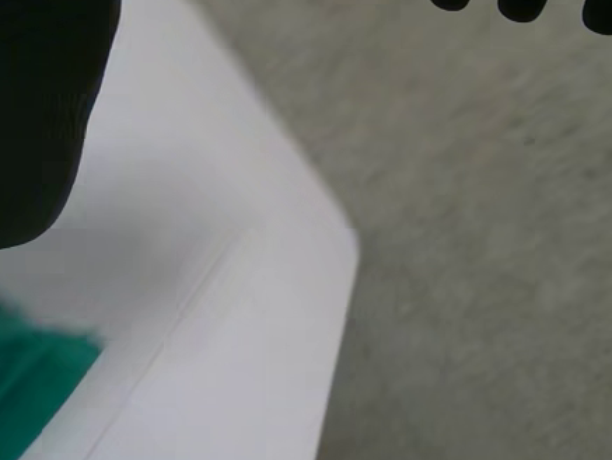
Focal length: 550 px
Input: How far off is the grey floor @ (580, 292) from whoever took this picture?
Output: Around 60.5 cm.
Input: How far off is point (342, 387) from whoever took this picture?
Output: Around 73.8 cm.
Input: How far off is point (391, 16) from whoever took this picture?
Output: Around 51.4 cm.
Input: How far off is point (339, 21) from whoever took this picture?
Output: Around 52.7 cm.
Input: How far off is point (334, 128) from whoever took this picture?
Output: Around 57.8 cm.
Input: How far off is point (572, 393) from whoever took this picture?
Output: Around 67.0 cm.
